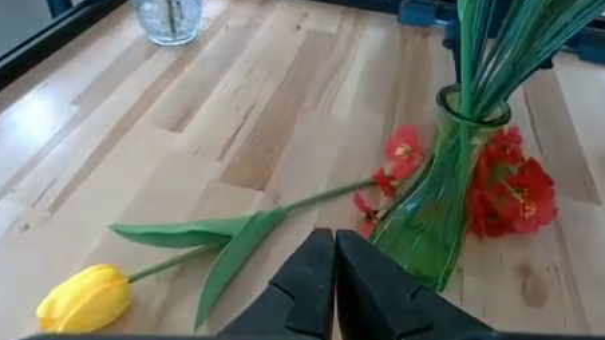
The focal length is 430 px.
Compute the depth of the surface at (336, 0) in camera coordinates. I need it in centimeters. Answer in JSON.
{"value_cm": 60.9}

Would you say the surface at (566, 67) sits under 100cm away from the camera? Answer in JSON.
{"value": true}

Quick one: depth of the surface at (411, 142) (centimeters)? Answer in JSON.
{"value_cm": 38.4}

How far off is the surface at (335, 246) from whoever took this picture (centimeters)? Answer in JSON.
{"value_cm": 9.3}

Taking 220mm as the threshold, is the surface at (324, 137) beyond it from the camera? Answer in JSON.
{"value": true}

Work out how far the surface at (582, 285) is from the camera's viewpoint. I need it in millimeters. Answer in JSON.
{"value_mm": 295}

